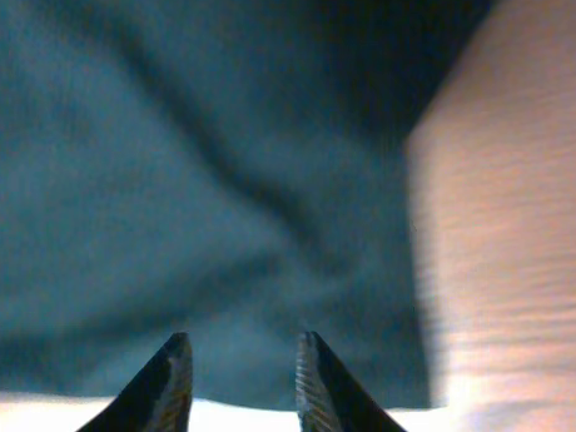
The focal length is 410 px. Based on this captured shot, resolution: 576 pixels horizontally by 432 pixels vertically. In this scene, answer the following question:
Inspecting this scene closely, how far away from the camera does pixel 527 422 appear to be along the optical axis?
0.194m

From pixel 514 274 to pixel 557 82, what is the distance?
0.072 meters

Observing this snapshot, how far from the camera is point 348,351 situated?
0.621 ft

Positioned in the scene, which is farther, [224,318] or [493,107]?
[224,318]

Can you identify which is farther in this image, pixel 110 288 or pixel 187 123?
pixel 110 288

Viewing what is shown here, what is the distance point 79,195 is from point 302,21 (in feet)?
0.388

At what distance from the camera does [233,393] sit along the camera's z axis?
0.676 feet

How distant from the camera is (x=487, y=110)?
14.7cm

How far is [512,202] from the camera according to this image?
15.8cm

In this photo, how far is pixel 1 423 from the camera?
237 mm

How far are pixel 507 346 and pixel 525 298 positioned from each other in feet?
0.078

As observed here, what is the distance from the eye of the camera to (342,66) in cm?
14.5

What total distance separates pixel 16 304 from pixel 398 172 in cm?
19.9

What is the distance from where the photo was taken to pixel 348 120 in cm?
15.2

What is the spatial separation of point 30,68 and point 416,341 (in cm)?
19.9

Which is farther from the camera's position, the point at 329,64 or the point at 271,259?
the point at 271,259

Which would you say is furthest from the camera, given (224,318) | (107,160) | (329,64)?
(224,318)

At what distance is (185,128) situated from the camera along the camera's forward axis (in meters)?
0.158

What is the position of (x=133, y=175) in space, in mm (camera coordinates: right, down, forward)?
(-66, -17, 167)

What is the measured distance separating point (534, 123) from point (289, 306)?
116 mm

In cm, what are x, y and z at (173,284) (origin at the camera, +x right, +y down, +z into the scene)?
(-5.4, 3.2, 18.5)

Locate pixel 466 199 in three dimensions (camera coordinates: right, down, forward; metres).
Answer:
(0.066, -0.006, 0.159)

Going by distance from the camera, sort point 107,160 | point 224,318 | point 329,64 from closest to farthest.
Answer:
point 329,64 < point 107,160 < point 224,318
